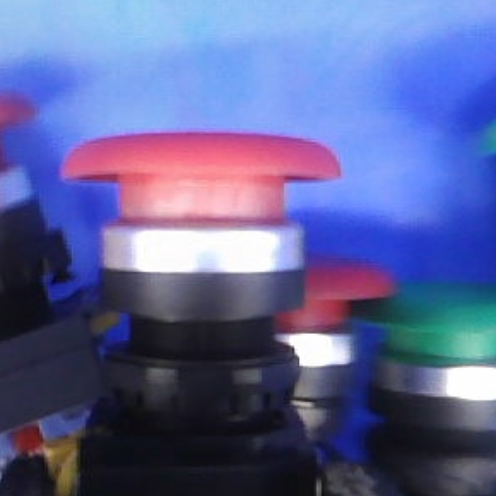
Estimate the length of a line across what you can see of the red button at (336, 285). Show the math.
True size: about 1.2 cm
Edges: (336, 260), (336, 327)
Apparent size = 327 - 260 = 67 px
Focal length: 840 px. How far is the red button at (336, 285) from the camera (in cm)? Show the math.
Distance from the camera = focal length * true size / apparent size = 840 * 1.2 / 67 = 15.0 cm
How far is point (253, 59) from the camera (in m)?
0.17
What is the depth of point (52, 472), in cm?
12.0
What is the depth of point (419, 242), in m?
0.17
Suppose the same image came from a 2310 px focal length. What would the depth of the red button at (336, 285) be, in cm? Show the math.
Distance from the camera = focal length * true size / apparent size = 2310 * 1.2 / 67 = 41.4 cm
